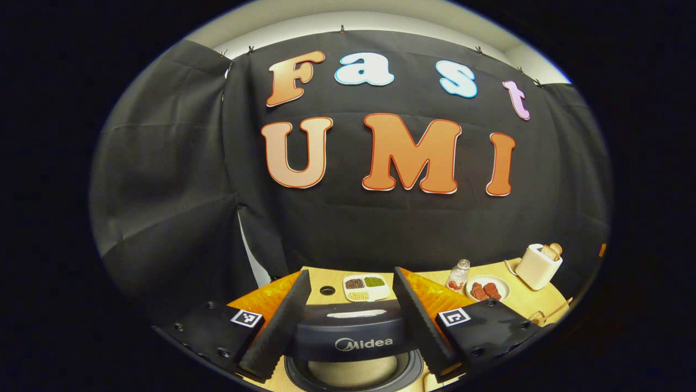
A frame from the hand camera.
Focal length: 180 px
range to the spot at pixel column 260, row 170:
0.747 meters.
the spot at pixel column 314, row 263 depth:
0.781 meters.
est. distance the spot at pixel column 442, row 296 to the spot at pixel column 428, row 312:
0.023 meters.
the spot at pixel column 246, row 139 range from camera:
0.698 meters.
